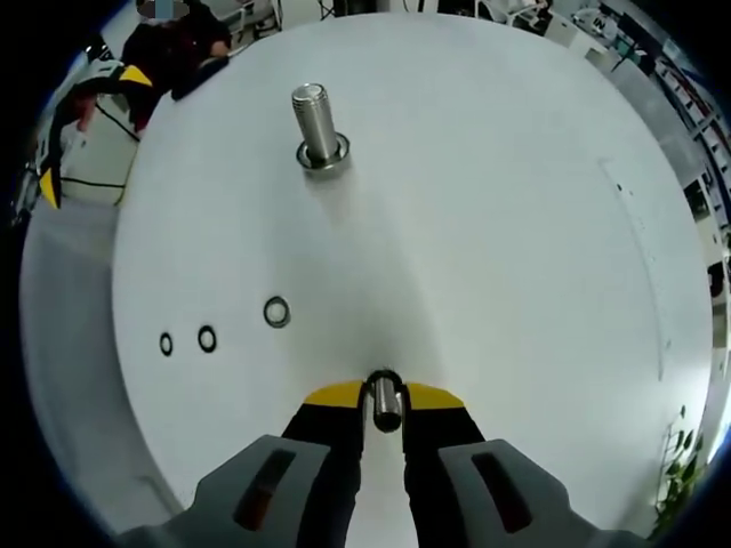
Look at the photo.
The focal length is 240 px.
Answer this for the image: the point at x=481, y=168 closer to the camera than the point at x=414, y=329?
no
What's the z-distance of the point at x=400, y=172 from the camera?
0.155m, roughly.
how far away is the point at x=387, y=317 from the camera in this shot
I'd say 0.136m.
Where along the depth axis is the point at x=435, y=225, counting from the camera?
Roughly 0.147m.
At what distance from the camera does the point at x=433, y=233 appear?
It's 0.146m away.
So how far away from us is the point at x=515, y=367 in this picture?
0.128m or so.
